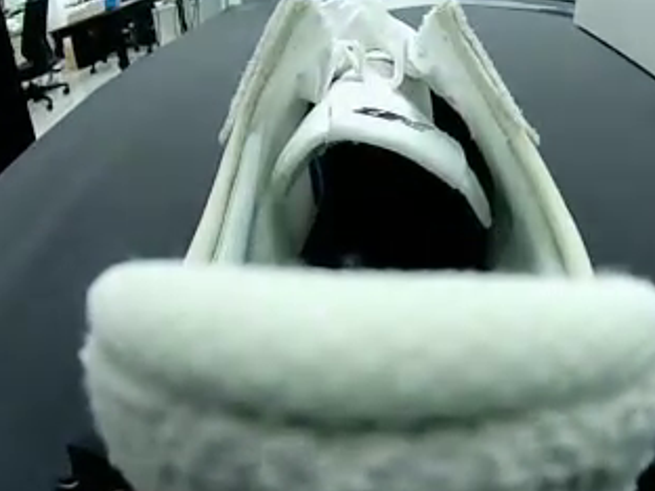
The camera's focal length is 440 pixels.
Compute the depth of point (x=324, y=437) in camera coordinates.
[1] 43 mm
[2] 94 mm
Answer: 1
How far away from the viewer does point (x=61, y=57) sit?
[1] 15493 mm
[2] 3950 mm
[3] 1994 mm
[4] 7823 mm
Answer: 2
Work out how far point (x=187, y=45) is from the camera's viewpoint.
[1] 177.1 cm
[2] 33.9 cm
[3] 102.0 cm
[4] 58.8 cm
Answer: 4
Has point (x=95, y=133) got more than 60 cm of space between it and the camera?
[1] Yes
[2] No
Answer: 2
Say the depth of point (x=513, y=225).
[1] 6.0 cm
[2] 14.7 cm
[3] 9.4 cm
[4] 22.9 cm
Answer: 3
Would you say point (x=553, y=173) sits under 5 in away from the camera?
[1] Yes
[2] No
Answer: 2
